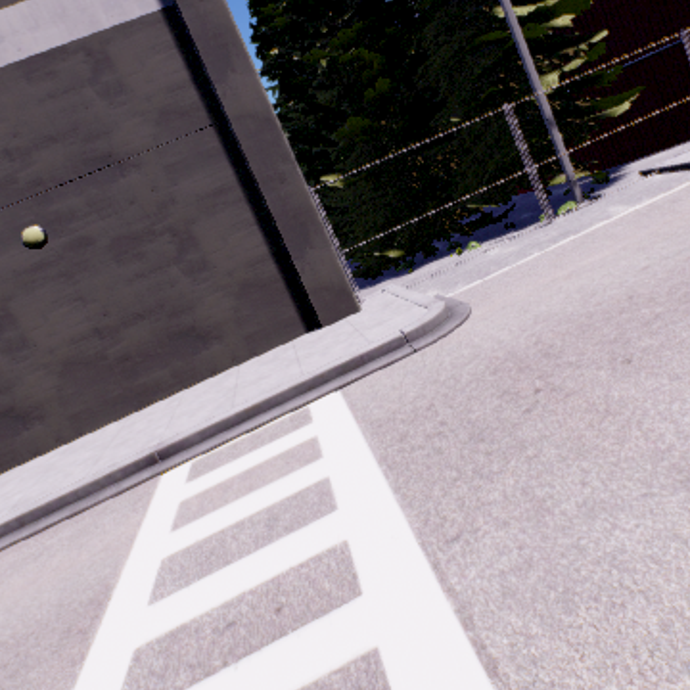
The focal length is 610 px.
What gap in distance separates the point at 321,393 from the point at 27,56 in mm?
9207

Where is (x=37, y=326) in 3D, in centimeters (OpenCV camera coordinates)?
(-631, -46, 1306)

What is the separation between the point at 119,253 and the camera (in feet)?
42.7

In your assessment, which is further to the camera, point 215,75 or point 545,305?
point 215,75

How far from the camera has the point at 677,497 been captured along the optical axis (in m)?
4.02

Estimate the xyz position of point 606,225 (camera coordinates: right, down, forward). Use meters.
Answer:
(5.54, -2.56, 12.47)

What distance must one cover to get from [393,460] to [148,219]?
8.90 m

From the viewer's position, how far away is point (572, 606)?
3606mm

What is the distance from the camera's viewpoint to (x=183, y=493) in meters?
8.30

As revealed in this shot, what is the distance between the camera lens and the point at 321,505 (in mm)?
6224

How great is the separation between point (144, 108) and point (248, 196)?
2755 mm

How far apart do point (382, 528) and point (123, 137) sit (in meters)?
10.6

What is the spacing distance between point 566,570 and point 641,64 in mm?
19195

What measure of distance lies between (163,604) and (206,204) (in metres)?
9.11

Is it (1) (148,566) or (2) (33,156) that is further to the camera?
(2) (33,156)

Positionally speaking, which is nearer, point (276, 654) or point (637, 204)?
point (276, 654)

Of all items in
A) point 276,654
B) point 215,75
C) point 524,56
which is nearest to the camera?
point 276,654

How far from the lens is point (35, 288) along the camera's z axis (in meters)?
12.9

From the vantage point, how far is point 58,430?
531 inches

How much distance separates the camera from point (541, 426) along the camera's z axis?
570cm

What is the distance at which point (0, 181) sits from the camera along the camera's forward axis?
40.9 ft

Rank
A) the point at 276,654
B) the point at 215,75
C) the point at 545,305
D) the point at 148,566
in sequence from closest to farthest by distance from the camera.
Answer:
the point at 276,654, the point at 148,566, the point at 545,305, the point at 215,75

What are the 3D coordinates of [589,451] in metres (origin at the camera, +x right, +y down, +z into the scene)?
(1.98, 0.83, 4.97)
